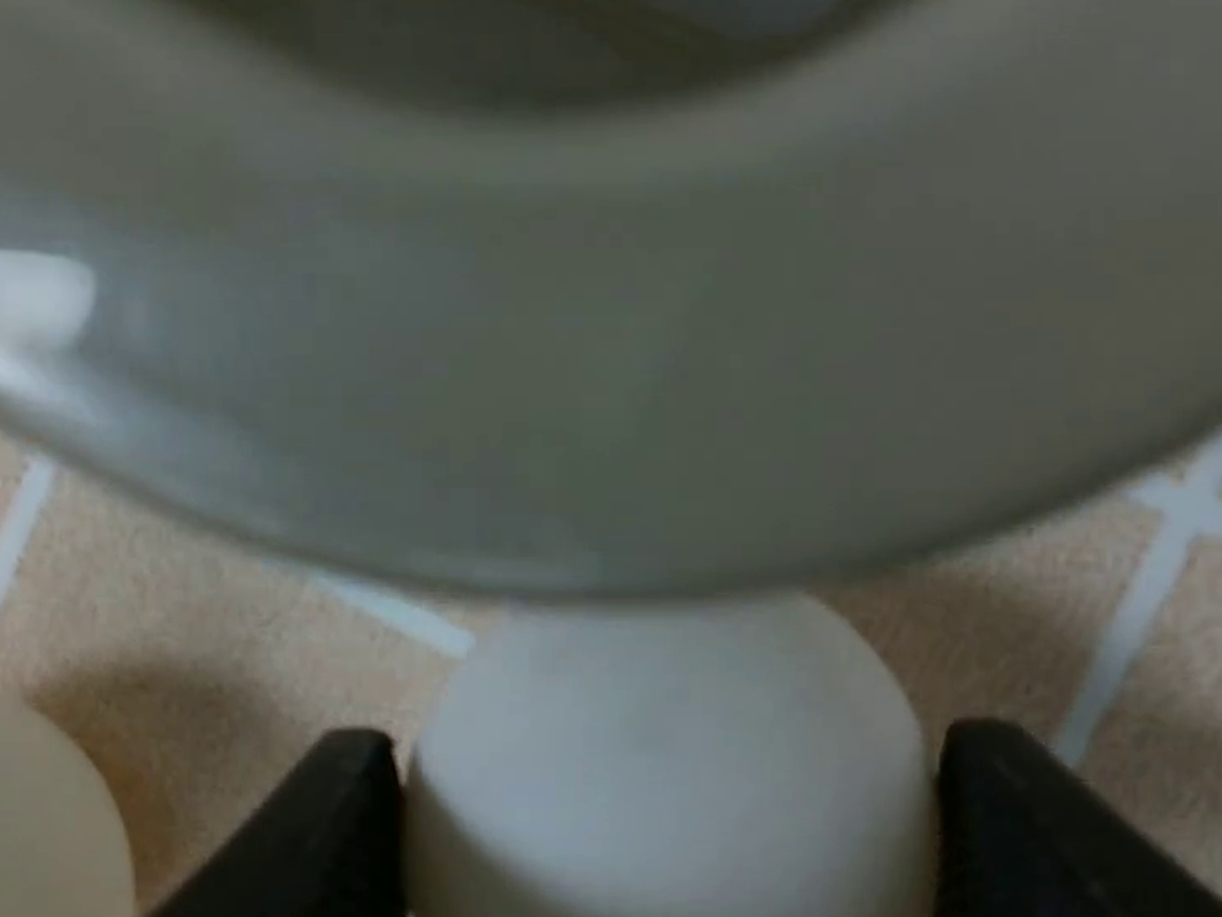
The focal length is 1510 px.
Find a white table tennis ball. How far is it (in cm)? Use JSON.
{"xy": [675, 861], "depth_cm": 9.6}
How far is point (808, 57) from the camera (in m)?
0.129
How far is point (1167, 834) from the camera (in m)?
0.126
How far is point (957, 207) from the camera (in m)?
0.043
